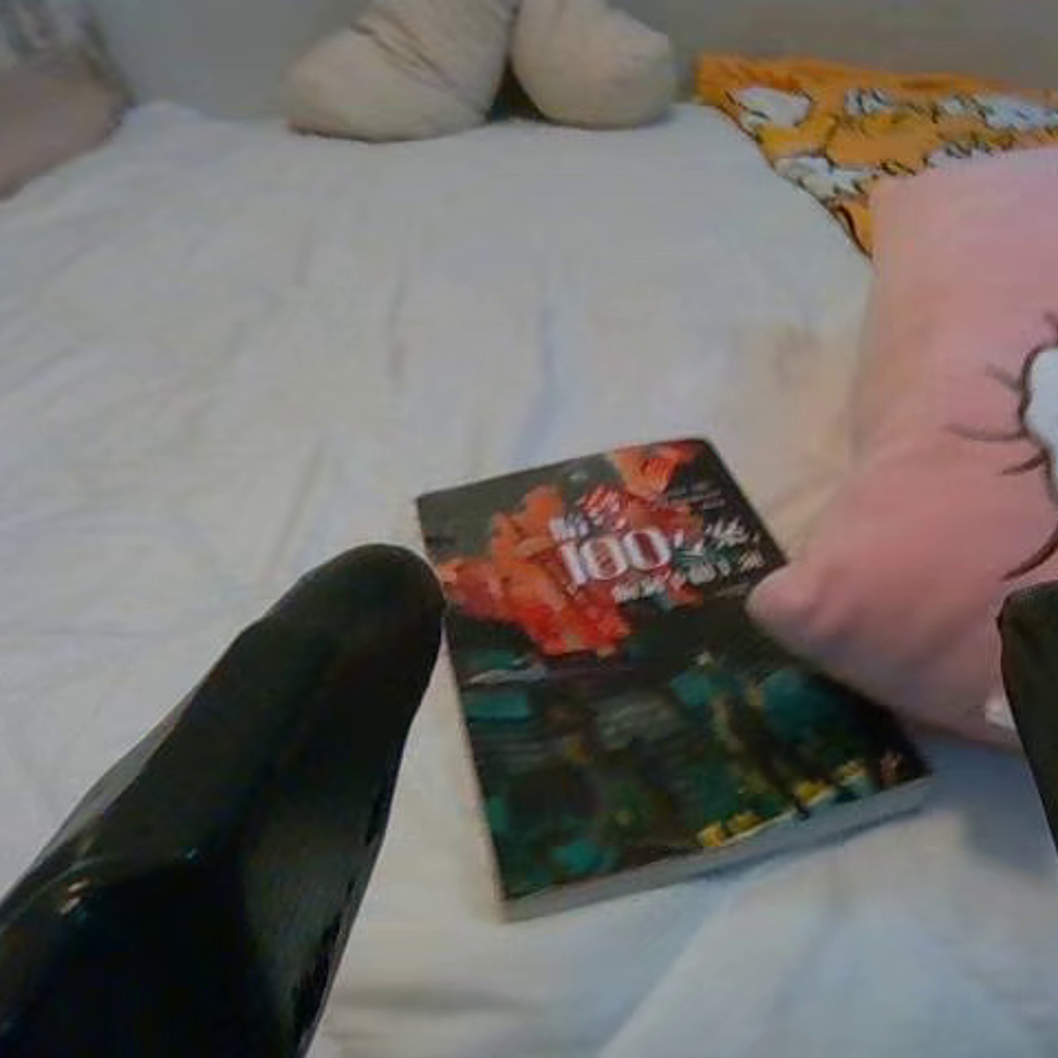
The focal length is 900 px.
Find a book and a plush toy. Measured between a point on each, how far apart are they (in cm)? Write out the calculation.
Book: at (655, 748), depth ≈ 30.1 cm
Plush toy: at (415, 71), depth ≈ 100.1 cm
Offset across the image ≈ 64.2 cm
Depth offset = 100.1 - 30.1 = 70.0 cm
Straight-line distance = √(offset across the image² + depth offset²) = √(64.2² + 70.0²) = 95.0 cm
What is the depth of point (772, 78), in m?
1.17
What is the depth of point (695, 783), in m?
0.29
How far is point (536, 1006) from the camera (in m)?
0.26
